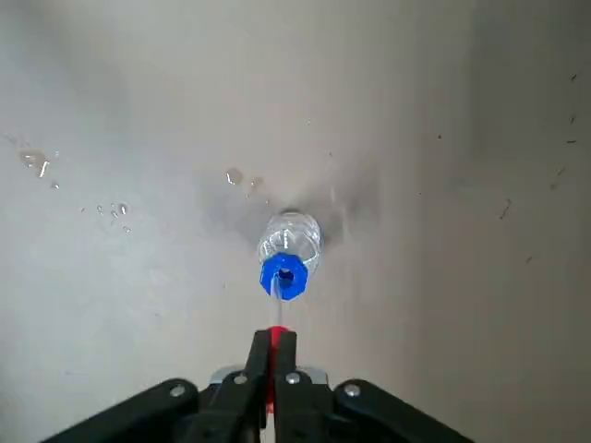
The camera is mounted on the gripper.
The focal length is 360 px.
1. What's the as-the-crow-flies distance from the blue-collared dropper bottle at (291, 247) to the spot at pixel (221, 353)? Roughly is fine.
Roughly 20 cm.
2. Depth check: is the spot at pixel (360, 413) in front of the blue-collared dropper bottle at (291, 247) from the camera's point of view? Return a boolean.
True
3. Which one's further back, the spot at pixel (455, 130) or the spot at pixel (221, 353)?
The spot at pixel (221, 353).
